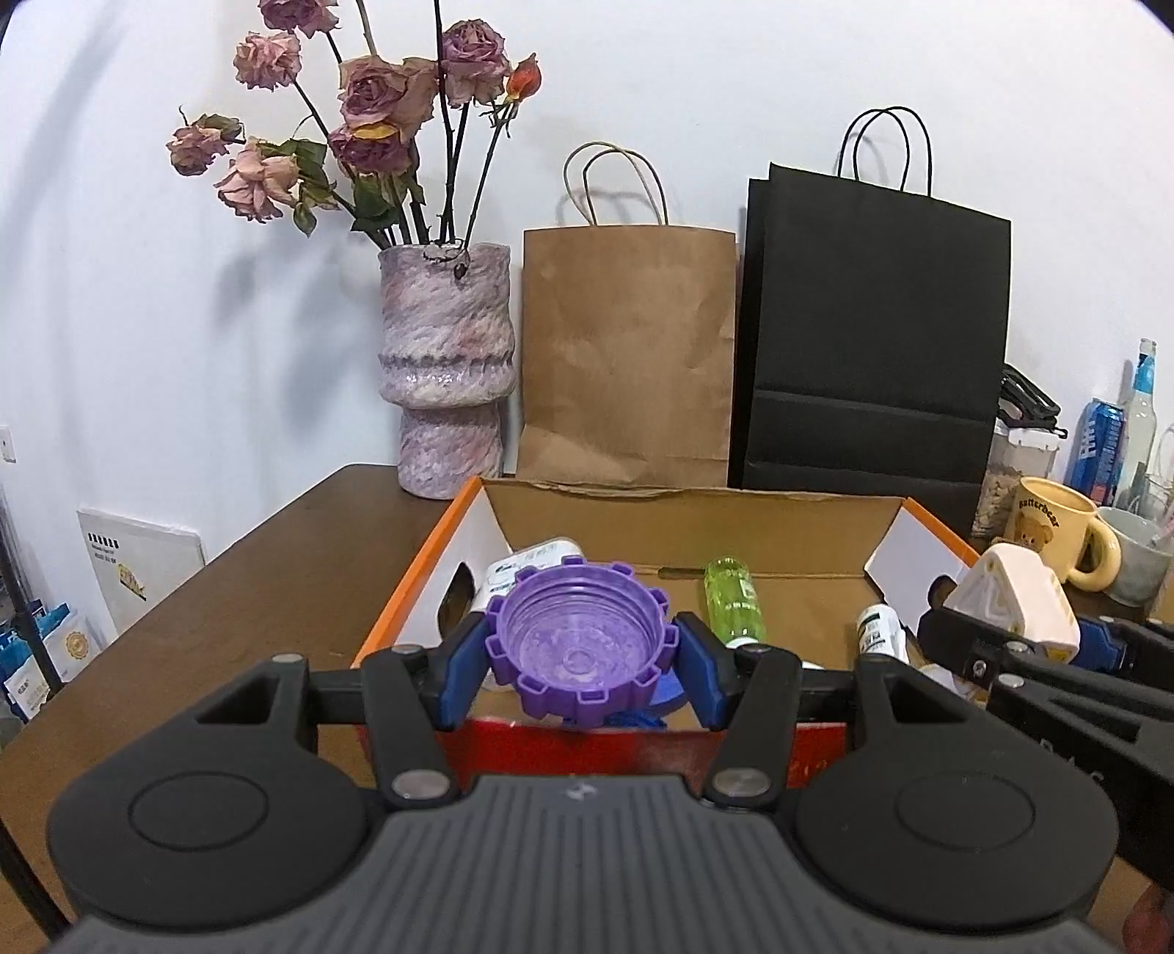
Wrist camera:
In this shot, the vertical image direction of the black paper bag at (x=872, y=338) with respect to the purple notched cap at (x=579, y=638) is up.
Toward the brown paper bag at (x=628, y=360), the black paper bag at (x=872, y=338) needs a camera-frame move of 21 cm left, 1 cm down and 8 cm forward.
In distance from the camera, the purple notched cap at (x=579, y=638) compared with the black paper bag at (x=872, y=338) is closer.
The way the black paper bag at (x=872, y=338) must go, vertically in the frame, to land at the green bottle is down.
